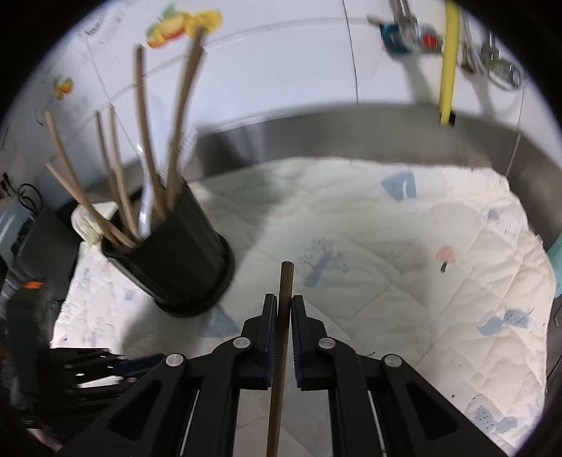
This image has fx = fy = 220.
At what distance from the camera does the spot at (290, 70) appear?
18.7 centimetres
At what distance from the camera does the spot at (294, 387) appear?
14.5 centimetres
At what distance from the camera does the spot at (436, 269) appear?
17.6 centimetres
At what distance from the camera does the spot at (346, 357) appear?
6.8 centimetres
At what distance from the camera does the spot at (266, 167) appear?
26.0 centimetres
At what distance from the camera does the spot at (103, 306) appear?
23.5 centimetres
